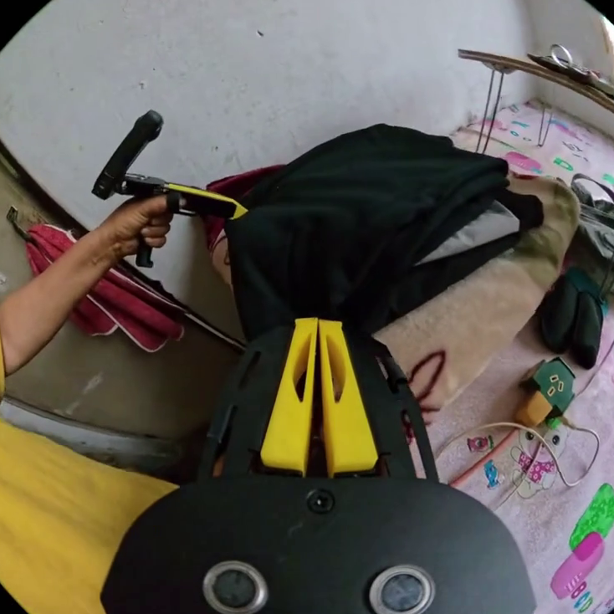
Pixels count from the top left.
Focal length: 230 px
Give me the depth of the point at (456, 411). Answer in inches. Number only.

7.7

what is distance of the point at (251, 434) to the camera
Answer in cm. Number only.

6.1

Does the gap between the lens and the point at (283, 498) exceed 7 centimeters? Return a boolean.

false

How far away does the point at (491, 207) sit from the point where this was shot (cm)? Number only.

14.1

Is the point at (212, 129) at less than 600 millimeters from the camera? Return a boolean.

true

